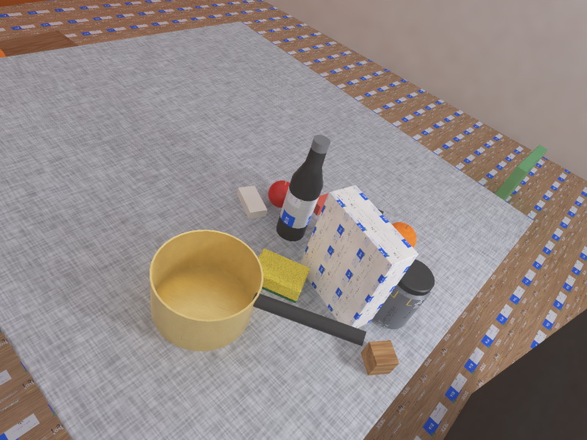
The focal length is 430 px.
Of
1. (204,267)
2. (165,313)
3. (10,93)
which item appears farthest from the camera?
(10,93)

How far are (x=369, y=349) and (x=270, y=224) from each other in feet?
1.06

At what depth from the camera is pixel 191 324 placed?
1.954 ft

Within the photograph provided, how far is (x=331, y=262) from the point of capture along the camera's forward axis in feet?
2.38

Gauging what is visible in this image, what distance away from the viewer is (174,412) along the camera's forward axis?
0.59 metres

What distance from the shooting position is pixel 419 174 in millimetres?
1136

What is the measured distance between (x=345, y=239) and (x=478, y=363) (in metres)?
1.25

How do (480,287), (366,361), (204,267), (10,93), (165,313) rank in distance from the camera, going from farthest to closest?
(10,93), (480,287), (204,267), (366,361), (165,313)

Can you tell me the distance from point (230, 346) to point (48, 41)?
1.39m

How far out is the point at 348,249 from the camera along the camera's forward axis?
676mm

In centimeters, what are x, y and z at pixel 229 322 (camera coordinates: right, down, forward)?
(-9.2, 14.7, 61.0)

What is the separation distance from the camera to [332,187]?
3.315 feet

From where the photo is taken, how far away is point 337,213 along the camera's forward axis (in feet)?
2.22

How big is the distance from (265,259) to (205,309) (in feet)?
0.45

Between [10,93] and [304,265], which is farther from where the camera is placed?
[10,93]

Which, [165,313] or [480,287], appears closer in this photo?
[165,313]

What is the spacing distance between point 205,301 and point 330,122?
2.281 ft

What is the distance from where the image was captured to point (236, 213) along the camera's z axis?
0.88 metres

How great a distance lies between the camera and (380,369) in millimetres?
687

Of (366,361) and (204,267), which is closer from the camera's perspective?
(366,361)

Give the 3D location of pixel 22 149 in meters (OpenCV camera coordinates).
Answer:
(-0.544, -0.141, 0.853)

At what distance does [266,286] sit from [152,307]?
0.653 ft

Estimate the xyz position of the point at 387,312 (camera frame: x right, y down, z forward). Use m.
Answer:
(0.164, 0.161, 0.738)
